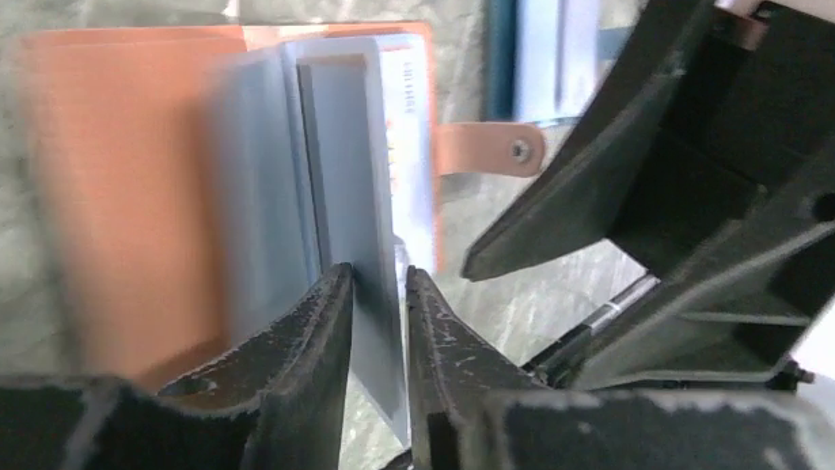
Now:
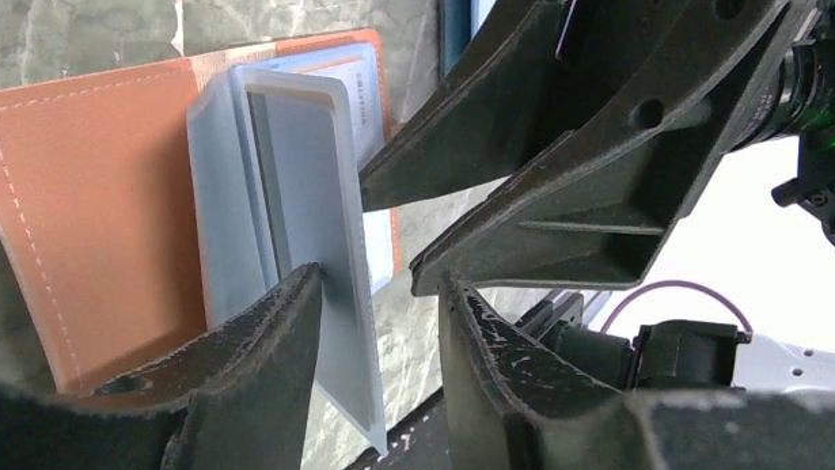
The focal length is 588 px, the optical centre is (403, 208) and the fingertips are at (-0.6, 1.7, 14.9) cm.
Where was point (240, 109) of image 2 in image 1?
[290, 83]
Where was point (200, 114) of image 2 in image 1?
[248, 82]
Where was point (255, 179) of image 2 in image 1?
[301, 161]
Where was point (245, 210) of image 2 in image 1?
[291, 193]
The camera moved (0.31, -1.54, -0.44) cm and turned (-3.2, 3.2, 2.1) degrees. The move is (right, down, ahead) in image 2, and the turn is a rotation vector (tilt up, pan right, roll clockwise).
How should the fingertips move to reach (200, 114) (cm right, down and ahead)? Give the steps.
In image 1: (248, 82)
Lens distortion: small
Corrected for the turn = (248, 82) rotated by (3.2, -3.2, -2.1) degrees = (205, 51)
Shift in y = 51 − 114 = -63 px
Pixels from centre = 51 − 208 = -157 px
Depth = (focal length × move down − pixels from centre × move ahead) ÷ shift = (588 × (-1.54) − (-157) × (-0.44)) ÷ (-63) = (-905.52 − 69.08) ÷ (-63) = -974.6 ÷ (-63) = 15.5 cm
Right of the camera = (x − centre x) × depth ÷ focal length = (200 − 403) × 15.5 ÷ 588 = -5.4 cm
Down from the camera = (y − centre y) × depth ÷ focal length = (114 − 208) × 15.5 ÷ 588 = -2.5 cm
Offset = (right, down, depth) − fingertips = (-5.4, -2.5, 15.5) − (-0.6, 1.7, 14.9) = (-4.8, -4.2, 0.6) cm
Between the fingers? no
